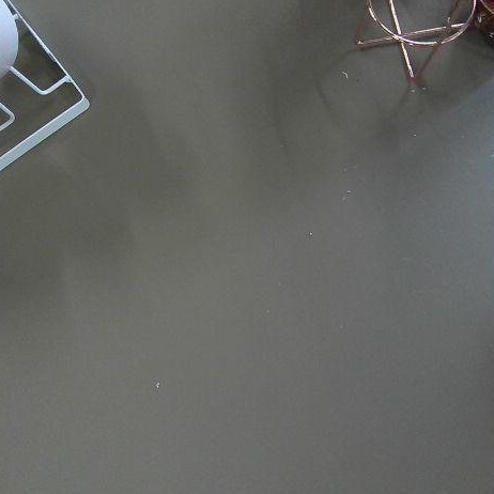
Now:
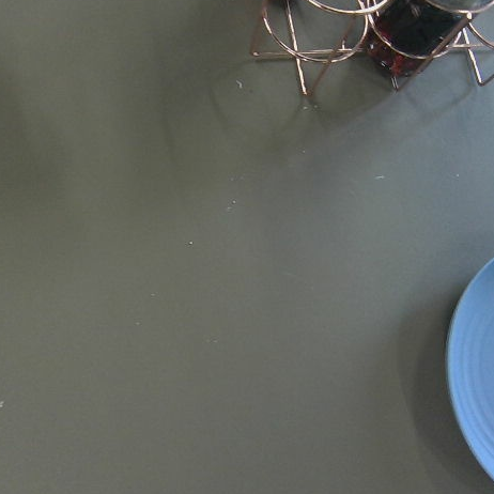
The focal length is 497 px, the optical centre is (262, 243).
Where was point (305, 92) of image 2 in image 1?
[412, 75]
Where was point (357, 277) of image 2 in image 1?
[478, 258]
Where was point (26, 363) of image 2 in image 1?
[172, 350]
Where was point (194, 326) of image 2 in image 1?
[318, 313]
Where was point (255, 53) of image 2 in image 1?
[359, 42]
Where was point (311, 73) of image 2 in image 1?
[419, 57]
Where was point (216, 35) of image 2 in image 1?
[319, 29]
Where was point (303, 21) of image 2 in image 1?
[404, 3]
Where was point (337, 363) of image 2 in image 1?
[462, 344]
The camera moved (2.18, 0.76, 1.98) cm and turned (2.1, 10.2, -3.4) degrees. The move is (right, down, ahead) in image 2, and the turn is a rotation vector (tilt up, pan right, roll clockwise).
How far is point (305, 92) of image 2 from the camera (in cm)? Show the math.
Match in image 1: (412, 75)
Lens distortion: small
Without the rotation = (412, 75) rotated by (-2.1, -10.2, 3.4) degrees = (327, 107)
Disparity in x = 327 - 305 = 22 px
Pixels from centre = 327 - 262 = 65 px
Depth = (focal length · move right - pixels from centre · move ahead) / disparity = (497 · 2.18 - 65 · 1.98) / 22 = (1083.46 - 128.7) / 22 = 954.76 / 22 = 43.4 cm
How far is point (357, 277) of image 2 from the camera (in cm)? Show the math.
Match in image 1: (478, 258)
Lens distortion: small
Without the rotation = (478, 258) rotated by (-2.1, -10.2, 3.4) degrees = (378, 284)
Disparity in x = 378 - 357 = 21 px
Pixels from centre = 378 - 262 = 116 px
Depth = (focal length · move right - pixels from centre · move ahead) / disparity = (497 · 2.18 - 116 · 1.98) / 21 = (1083.46 - 229.68) / 21 = 853.78 / 21 = 40.7 cm
